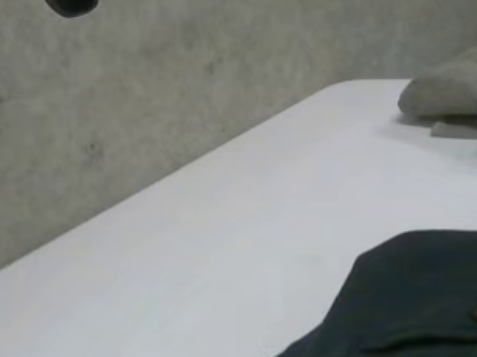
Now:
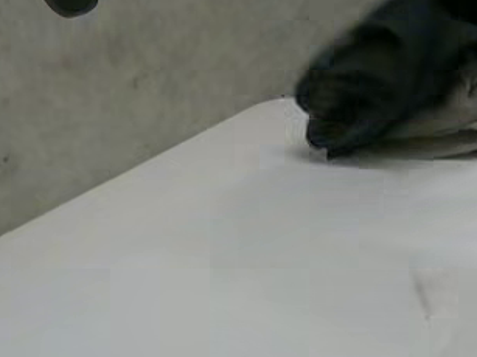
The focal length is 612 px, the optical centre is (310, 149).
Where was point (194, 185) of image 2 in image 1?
[272, 168]
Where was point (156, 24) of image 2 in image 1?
[228, 9]
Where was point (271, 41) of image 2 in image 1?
[339, 21]
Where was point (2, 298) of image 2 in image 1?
[98, 279]
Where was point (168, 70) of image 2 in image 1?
[240, 55]
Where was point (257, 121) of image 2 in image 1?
[328, 103]
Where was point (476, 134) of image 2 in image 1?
out of view
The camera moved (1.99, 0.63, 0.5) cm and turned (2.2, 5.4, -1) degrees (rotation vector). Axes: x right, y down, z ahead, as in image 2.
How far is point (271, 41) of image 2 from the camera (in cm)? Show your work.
In image 1: (339, 21)
Lens distortion: small
Corrected for the turn = (339, 21) rotated by (-2.2, -5.4, 1) degrees = (283, 45)
Parallax in x = 283 - 271 = 12 px
Pixels from centre = 283 - 310 = -27 px
Depth = (focal length * move right - pixels from centre * move ahead) / parallax = (612 * 1.99 - (-27) * 0.5) / 12 = (1217.88 - (-13.5)) / 12 = 1231.38 / 12 = 102.6 cm
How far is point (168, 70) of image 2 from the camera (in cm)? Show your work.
In image 1: (240, 55)
Lens distortion: small
Corrected for the turn = (240, 55) rotated by (-2.2, -5.4, 1) degrees = (183, 76)
Parallax in x = 183 - 168 = 15 px
Pixels from centre = 183 - 310 = -127 px
Depth = (focal length * move right - pixels from centre * move ahead) / parallax = (612 * 1.99 - (-127) * 0.5) / 15 = (1217.88 - (-63.5)) / 15 = 1281.38 / 15 = 85.4 cm
